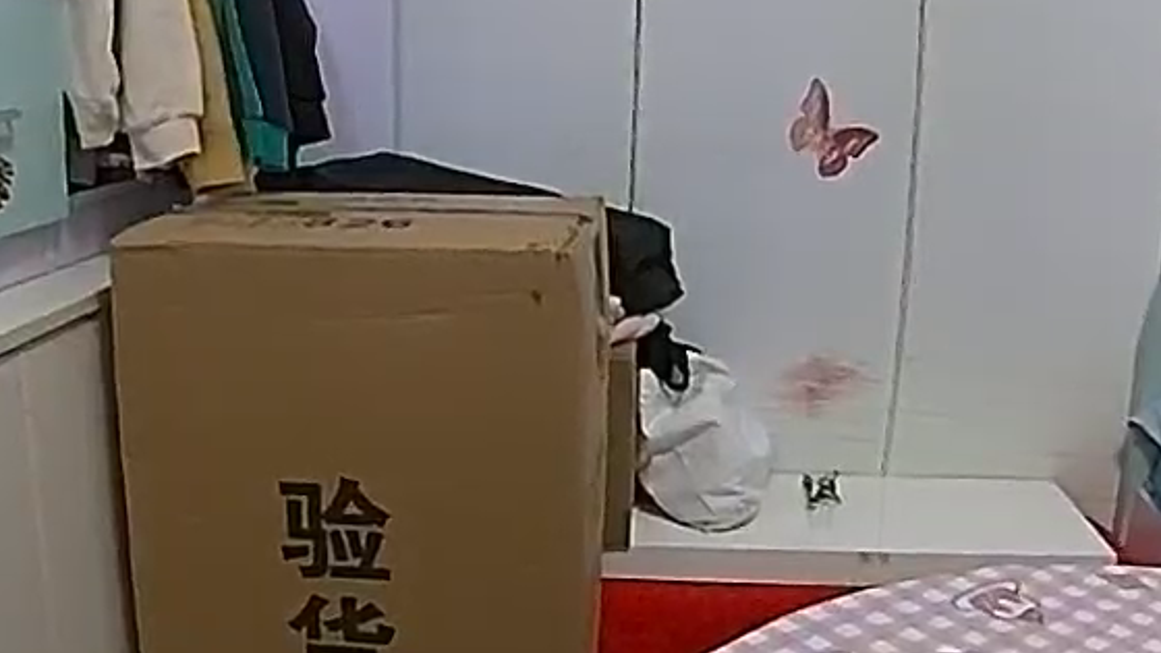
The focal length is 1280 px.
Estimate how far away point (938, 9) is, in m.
1.606
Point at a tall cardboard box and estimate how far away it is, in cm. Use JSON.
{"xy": [355, 392], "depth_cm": 112.7}
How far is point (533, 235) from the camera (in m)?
1.107
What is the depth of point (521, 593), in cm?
114.8
